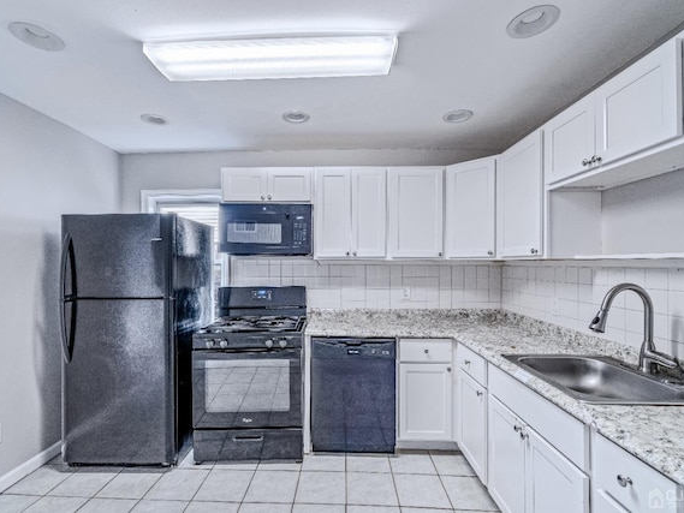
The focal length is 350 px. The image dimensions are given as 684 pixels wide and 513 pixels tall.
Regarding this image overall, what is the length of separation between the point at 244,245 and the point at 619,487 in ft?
7.85

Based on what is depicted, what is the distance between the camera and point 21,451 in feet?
7.09

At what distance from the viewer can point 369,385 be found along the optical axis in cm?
241

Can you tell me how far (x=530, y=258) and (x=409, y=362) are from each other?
3.39ft

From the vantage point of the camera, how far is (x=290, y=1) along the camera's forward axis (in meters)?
1.38

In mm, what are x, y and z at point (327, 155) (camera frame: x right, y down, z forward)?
(-133, -906, 3117)

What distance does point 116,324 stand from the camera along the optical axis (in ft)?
7.32

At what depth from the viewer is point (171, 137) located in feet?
9.18

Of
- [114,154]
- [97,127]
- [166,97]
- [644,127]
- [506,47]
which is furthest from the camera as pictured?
[114,154]

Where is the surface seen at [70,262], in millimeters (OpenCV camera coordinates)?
(-1777, 40, 2222)

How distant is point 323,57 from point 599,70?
4.82ft

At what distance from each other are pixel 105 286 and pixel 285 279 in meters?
1.34

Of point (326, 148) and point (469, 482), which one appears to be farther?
point (326, 148)

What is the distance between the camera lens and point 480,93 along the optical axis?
2.13 m

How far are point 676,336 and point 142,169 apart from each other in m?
3.87

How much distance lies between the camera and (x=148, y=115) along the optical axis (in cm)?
240

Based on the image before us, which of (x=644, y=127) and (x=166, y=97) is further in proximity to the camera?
(x=166, y=97)

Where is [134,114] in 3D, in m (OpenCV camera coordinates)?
(-1.45, -0.99, 2.38)

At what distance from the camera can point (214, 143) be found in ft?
9.69

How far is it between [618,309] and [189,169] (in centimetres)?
333

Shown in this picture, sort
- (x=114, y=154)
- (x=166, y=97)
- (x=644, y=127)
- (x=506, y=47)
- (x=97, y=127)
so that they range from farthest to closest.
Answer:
(x=114, y=154)
(x=97, y=127)
(x=166, y=97)
(x=506, y=47)
(x=644, y=127)

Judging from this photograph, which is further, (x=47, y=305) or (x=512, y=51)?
(x=47, y=305)

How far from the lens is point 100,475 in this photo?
222 cm
